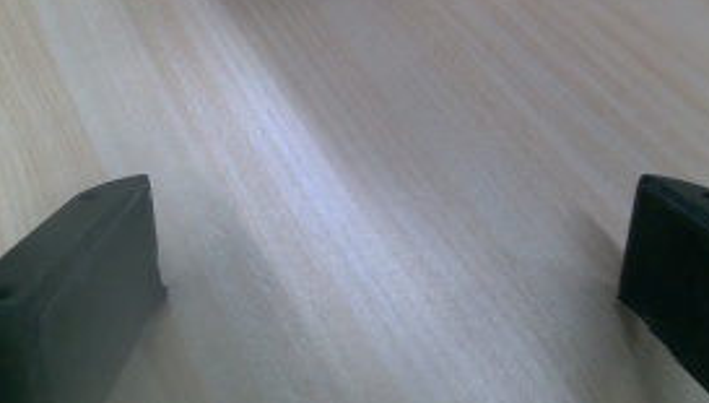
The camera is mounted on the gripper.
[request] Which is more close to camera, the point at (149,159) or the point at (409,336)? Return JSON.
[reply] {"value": "point at (409,336)"}
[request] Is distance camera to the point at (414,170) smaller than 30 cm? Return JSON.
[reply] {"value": true}
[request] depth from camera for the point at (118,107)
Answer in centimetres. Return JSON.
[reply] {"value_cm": 15.1}
